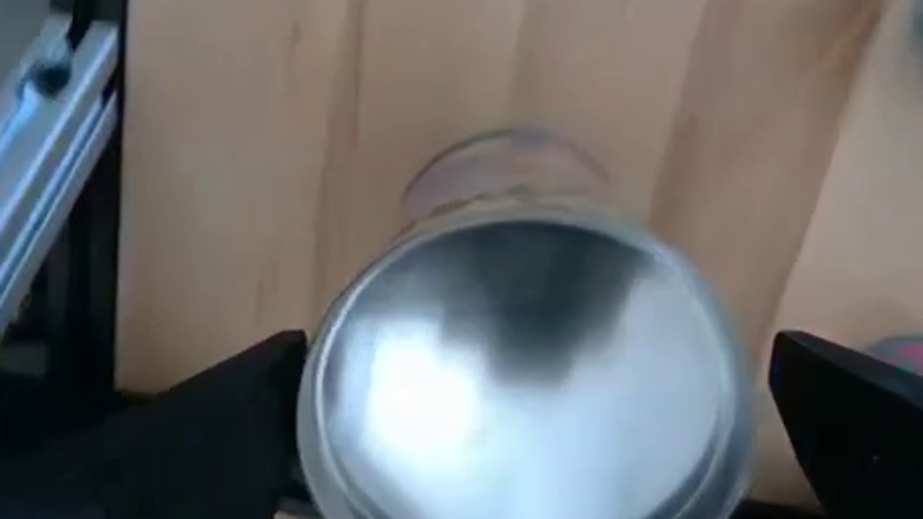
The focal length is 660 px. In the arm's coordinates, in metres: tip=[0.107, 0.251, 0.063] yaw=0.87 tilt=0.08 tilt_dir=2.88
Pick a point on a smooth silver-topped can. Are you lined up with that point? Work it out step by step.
Smooth silver-topped can: pixel (522, 404)
Where the gripper would land: (551, 355)
Error right in the picture ≈ -0.005 m
Error up in the picture ≈ -0.005 m
Picture right, in the arm's axes = (cos(yaw), sin(yaw)) = (cos(0.87), sin(0.87)) = (0.645, 0.764)
Picture up, in the arm's axes = (-sin(yaw), cos(yaw)) = (-0.764, 0.645)
Move = error right * picture right + error up * picture up = -0.005 * (0.645, 0.764) + (-0.005) * (-0.764, 0.645) = (0.001, -0.007) m
Target = tip + move = (0.107, 0.251) + (0.001, -0.007) = (0.108, 0.244) m
Distance to move = sqrt(0.001^2 + (-0.007)^2) = 0.007 m
Lined up (within 0.02 m)? 0.007 < 0.02, so yes
